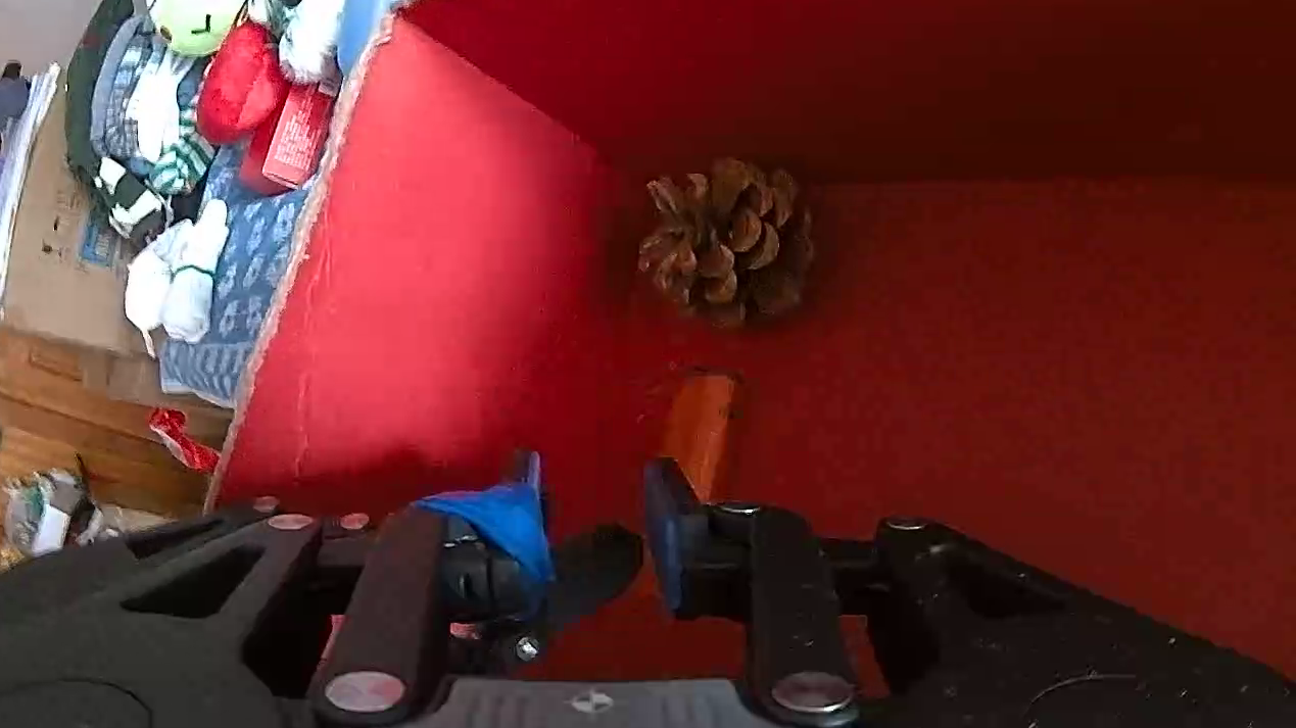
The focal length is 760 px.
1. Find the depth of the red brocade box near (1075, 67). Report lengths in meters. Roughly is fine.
0.13 m
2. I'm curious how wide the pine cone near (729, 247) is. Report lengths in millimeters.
47 mm
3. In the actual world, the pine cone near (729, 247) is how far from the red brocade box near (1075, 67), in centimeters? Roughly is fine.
10 cm
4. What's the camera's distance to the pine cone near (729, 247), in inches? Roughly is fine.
8 in
